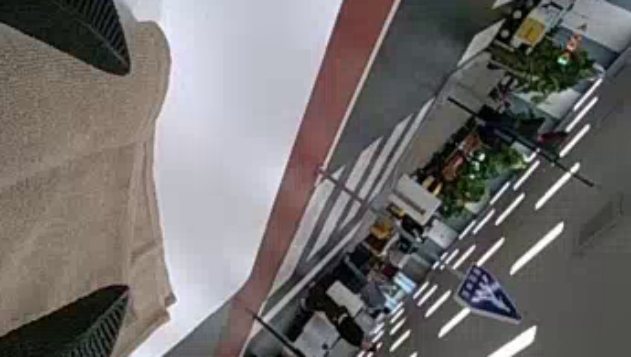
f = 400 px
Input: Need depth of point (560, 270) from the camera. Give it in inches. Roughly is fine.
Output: 210
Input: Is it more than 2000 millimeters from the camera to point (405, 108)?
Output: yes
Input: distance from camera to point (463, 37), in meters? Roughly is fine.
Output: 5.65
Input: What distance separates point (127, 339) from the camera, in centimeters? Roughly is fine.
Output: 51
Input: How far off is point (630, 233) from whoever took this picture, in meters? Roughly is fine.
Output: 4.34
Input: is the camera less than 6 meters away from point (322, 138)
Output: yes
